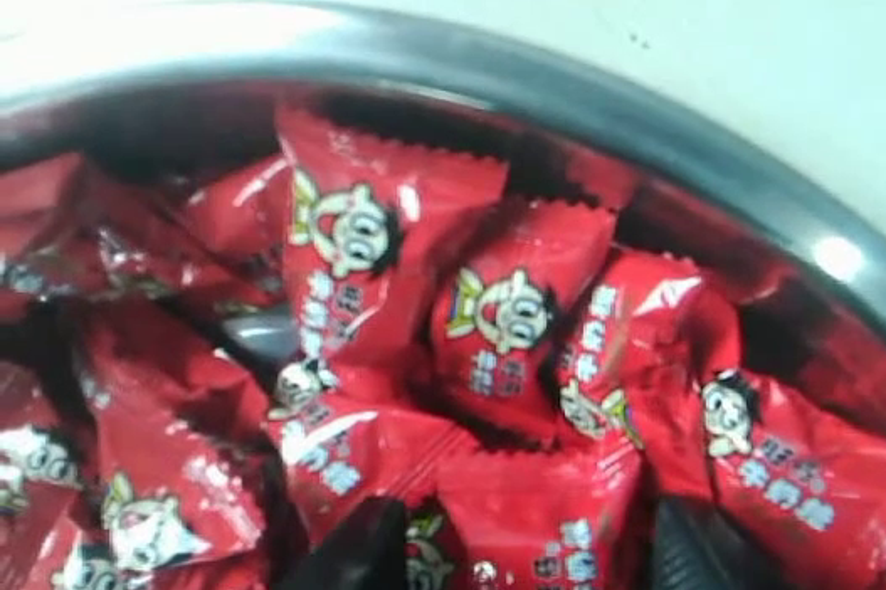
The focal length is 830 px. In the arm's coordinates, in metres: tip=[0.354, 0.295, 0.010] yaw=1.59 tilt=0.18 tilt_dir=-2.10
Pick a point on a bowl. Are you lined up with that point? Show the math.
Bowl: pixel (158, 89)
Where the gripper would land: (531, 552)
Gap right in the image ≈ -0.047 m
Gap up in the image ≈ 0.063 m
Image right, in the arm's axes = (cos(yaw), sin(yaw)) = (cos(1.59), sin(1.59)) = (-0.019, 1.000)
Image up, in the arm's axes = (-sin(yaw), cos(yaw)) = (-1.000, -0.019)
Move = gap right × image right + gap up × image up = -0.047 × (-0.019, 1.000) + 0.063 × (-1.000, -0.019) = (-0.062, -0.048) m
New position = tip + move = (0.354, 0.295) + (-0.062, -0.048) = (0.292, 0.247) m
Distance to move = √((-0.062)² + (-0.048)²) = 0.078 m
Lined up (within 0.02 m)? 0.078 ≥ 0.02, so no
